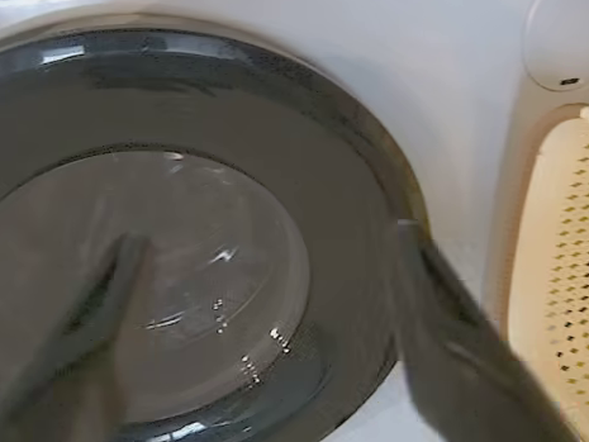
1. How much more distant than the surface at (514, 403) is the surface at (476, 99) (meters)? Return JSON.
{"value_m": 0.444}
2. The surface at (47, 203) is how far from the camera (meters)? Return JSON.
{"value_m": 0.469}
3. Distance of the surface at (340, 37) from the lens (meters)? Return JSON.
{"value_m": 0.454}
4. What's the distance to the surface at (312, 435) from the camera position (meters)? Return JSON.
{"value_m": 0.629}
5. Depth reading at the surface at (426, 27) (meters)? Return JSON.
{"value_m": 0.468}
